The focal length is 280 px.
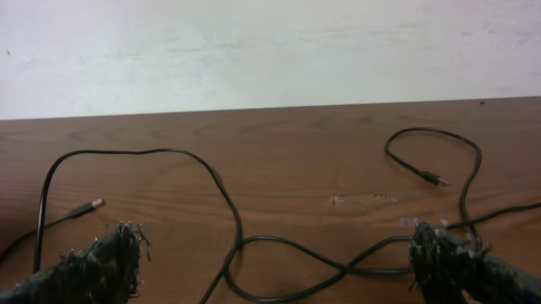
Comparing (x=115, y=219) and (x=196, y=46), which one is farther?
(x=196, y=46)

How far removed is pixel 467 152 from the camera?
1.338ft

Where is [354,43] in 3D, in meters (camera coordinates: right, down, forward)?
(0.160, -0.207, 0.523)

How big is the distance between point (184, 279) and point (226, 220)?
0.083 meters

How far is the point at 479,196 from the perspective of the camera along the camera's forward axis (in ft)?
1.079

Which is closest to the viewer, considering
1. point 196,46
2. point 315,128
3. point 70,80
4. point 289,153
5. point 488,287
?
point 488,287

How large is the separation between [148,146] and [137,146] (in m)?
0.026

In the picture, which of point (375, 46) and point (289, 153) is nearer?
point (289, 153)

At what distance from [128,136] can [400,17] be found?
570mm

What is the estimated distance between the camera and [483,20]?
486 millimetres

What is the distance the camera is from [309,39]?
0.527m

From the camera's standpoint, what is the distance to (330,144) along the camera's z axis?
0.461 m

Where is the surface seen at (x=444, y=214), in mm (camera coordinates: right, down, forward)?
(198, 71, 311)

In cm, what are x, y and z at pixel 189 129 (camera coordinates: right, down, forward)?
(-16.4, -4.5, 55.4)

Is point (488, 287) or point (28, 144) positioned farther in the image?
point (28, 144)

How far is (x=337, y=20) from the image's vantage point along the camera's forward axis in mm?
506

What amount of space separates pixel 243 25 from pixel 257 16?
0.108ft

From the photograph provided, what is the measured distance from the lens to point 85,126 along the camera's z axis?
623 mm

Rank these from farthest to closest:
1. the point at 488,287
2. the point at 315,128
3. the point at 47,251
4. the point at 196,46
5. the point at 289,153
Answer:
the point at 196,46 → the point at 315,128 → the point at 289,153 → the point at 47,251 → the point at 488,287

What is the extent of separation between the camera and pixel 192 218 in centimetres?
34.1

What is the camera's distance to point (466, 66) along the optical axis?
0.525 meters

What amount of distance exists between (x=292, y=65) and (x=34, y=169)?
513 mm

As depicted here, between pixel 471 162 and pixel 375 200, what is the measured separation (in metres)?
0.165
